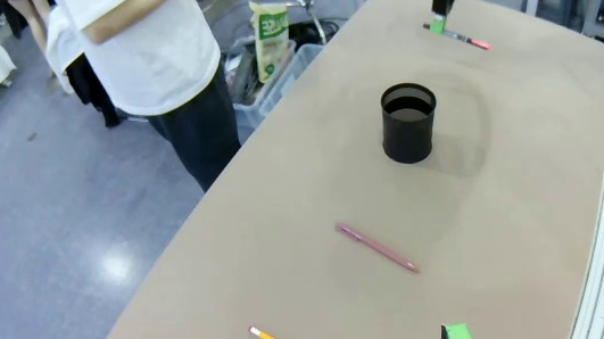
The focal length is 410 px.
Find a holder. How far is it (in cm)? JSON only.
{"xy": [408, 122], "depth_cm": 57.0}
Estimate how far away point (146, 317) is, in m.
0.59
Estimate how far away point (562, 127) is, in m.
0.64
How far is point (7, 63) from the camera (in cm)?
284.8
